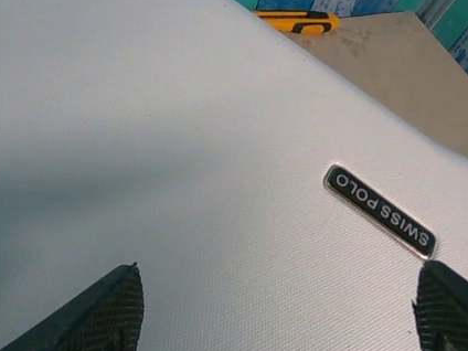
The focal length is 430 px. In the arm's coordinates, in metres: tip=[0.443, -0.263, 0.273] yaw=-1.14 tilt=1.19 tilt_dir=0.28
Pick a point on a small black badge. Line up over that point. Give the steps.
Small black badge: pixel (380, 210)
Going straight down, the gripper lands at: (224, 341)
Gap right in the picture ≈ 0.063 m
Gap up in the picture ≈ 0.058 m
Picture right, in the arm's axes = (cos(yaw), sin(yaw)) = (cos(-1.14), sin(-1.14)) = (0.418, -0.909)
Picture up, in the arm's axes = (-sin(yaw), cos(yaw)) = (0.909, 0.418)
Move = gap right × picture right + gap up × picture up = 0.063 × (0.418, -0.909) + 0.058 × (0.909, 0.418) = (0.079, -0.033) m
Goal = tip + move = (0.443, -0.263) + (0.079, -0.033) = (0.522, -0.296) m
Distance to move = √(0.079² + (-0.033)²) = 0.086 m
Lined up to begin with (within 0.02 m)? 0.086 ≥ 0.02, so no
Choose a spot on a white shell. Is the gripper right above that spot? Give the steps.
White shell: pixel (142, 147)
Going straight down, the gripper lands at: (224, 341)
Gap right in the picture ≈ -0.037 m
Gap up in the picture ≈ 0.065 m
Picture right, in the arm's axes = (cos(yaw), sin(yaw)) = (cos(-1.14), sin(-1.14)) = (0.418, -0.909)
Picture up, in the arm's axes = (-sin(yaw), cos(yaw)) = (0.909, 0.418)
Move = gap right × picture right + gap up × picture up = -0.037 × (0.418, -0.909) + 0.065 × (0.909, 0.418) = (0.044, 0.061) m
Goal = tip + move = (0.443, -0.263) + (0.044, 0.061) = (0.487, -0.202) m
Distance to move = √(0.044² + 0.061²) = 0.075 m
Lined up (within 0.02 m)? 0.075 ≥ 0.02, so no
